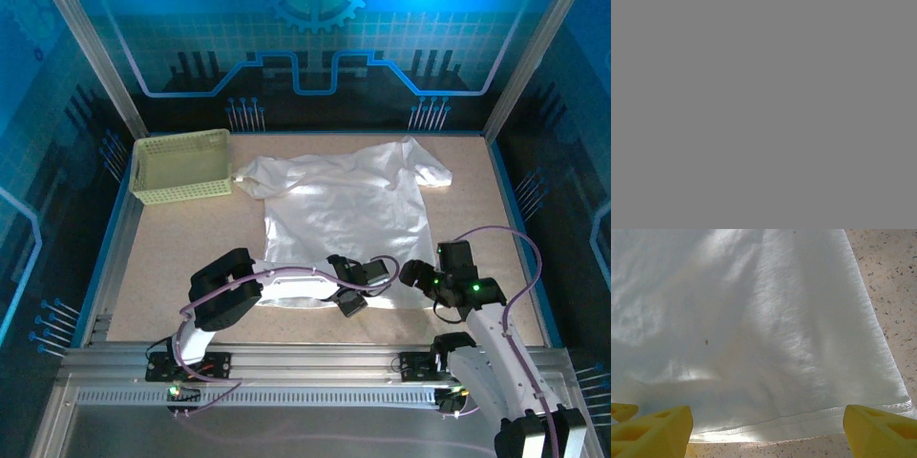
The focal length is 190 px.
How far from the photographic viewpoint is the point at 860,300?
14.1cm

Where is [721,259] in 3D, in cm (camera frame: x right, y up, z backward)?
(-4.2, 8.5, -18.3)

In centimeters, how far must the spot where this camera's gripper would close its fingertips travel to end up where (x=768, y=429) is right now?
9.4

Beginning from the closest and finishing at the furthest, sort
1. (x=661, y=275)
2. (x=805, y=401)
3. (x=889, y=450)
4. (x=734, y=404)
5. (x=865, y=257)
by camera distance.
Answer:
(x=889, y=450) < (x=865, y=257) < (x=805, y=401) < (x=734, y=404) < (x=661, y=275)

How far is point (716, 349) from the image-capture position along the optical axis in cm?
19.1

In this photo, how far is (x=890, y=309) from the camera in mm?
134

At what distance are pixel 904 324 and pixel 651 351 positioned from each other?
25.6 centimetres

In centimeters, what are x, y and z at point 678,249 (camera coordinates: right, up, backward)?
(-9.3, 10.4, -20.2)

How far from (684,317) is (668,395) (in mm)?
94

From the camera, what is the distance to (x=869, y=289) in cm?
13.8

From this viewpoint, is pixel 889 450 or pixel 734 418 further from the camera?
pixel 734 418

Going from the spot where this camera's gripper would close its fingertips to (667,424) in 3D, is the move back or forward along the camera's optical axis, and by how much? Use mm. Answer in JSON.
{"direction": "back", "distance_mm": 19}

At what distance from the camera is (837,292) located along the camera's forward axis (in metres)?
0.147

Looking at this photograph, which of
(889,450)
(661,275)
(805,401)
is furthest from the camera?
(661,275)

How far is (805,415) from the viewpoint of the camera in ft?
0.530

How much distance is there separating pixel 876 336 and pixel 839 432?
0.083 meters

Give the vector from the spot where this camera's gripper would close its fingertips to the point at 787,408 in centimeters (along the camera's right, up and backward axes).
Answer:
(1.9, -2.2, -7.4)

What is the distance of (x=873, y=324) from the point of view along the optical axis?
13.9 centimetres

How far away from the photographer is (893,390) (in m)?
0.137

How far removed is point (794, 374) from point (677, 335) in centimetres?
13.6

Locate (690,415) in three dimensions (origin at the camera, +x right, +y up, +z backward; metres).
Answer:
(-0.037, -0.035, -0.092)

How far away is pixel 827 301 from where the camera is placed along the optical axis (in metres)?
0.150

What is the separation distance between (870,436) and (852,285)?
0.111 m

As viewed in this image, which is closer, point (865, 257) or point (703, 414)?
point (865, 257)

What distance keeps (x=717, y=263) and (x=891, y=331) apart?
0.164m

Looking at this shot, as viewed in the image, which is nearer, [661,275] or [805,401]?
[805,401]

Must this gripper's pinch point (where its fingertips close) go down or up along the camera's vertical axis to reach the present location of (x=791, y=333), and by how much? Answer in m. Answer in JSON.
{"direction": "up", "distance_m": 0.045}
